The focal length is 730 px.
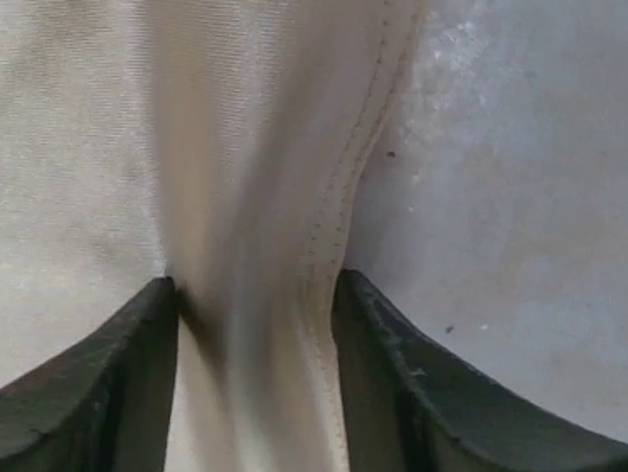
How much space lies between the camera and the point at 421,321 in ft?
0.515

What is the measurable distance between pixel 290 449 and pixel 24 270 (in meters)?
0.071

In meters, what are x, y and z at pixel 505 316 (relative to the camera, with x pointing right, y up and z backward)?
(0.040, -0.017, -0.157)

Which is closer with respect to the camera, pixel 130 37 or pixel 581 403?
pixel 130 37

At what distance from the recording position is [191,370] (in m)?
0.158

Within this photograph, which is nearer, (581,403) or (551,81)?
(551,81)

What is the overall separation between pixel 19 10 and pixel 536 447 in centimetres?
10.5

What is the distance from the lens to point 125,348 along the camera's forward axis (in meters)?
0.100

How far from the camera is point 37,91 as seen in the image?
5.02 inches

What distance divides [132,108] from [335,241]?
47mm

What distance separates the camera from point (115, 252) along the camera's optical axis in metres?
0.145

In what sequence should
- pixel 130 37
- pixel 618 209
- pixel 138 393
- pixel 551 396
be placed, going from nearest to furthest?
pixel 138 393 → pixel 130 37 → pixel 618 209 → pixel 551 396

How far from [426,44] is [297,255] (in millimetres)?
48

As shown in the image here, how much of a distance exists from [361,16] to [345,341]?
0.185ft

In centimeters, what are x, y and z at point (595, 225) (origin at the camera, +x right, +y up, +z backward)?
(5.5, 0.2, -14.7)

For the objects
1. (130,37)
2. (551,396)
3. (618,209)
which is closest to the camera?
(130,37)

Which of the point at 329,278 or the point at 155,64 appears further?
the point at 329,278

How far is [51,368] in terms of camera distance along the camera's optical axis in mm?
94

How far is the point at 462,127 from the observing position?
0.136m

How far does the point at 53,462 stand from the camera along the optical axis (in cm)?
6.2

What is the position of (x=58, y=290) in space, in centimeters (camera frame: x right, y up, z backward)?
(-5.3, -1.1, -14.9)

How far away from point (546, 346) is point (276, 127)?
0.255ft

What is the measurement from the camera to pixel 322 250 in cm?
14.7
